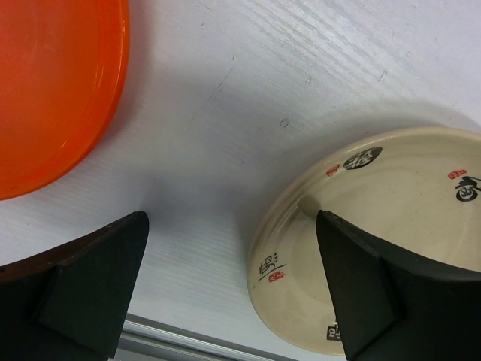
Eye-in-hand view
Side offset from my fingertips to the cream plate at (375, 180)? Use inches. Right 2.8 inches
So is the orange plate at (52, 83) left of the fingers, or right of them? Left
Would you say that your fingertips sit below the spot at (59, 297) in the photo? No
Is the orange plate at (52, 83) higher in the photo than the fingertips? Yes
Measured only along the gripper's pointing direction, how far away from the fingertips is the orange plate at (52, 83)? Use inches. 0.7 inches
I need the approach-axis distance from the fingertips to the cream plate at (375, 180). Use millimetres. 11 millimetres
